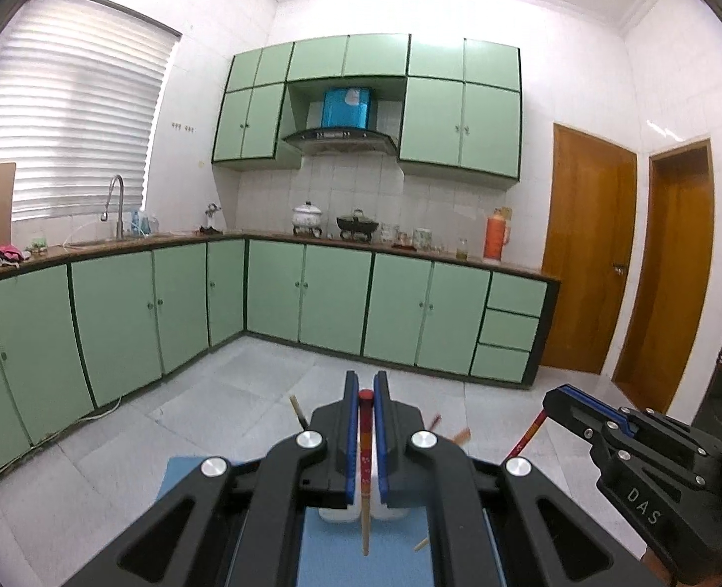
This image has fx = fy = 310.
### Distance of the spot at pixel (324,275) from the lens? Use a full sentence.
From the look of it, the spot at pixel (324,275) is 2.01 meters from the camera.

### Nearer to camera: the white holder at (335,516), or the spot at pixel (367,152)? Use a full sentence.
Checking the white holder at (335,516) against the spot at pixel (367,152), the one with less depth is the white holder at (335,516).

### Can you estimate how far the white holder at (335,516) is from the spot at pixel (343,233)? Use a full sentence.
The straight-line distance between the spot at pixel (343,233) and the white holder at (335,516) is 1.98 meters.

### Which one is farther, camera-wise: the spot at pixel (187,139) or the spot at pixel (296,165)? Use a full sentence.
Comparing how far the spot at pixel (187,139) and the spot at pixel (296,165) are from the camera, the farther is the spot at pixel (296,165).

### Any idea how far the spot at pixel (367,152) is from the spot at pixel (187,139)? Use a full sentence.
The real-world distance between the spot at pixel (367,152) and the spot at pixel (187,139) is approximately 1.45 meters.

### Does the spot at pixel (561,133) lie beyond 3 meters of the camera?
No

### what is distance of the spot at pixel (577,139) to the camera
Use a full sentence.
The camera sees the spot at pixel (577,139) at a depth of 1.81 meters.

